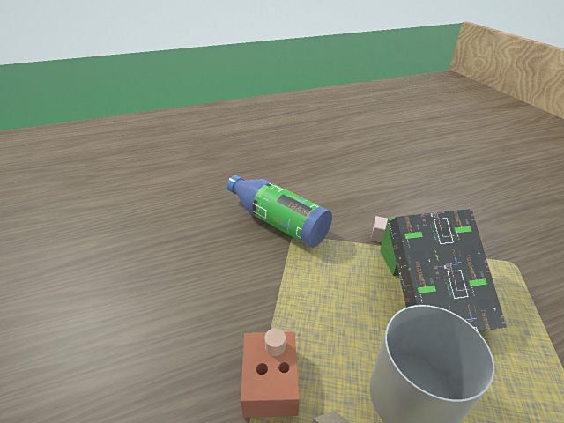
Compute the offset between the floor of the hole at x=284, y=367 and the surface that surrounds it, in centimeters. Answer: 1.9
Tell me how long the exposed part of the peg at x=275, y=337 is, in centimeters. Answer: 1.8
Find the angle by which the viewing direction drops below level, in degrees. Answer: 39
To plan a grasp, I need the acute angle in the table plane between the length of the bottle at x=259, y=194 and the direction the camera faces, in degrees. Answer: 50
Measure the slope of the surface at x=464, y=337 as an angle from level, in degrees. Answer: 90
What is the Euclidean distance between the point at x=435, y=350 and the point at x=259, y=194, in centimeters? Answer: 32.1
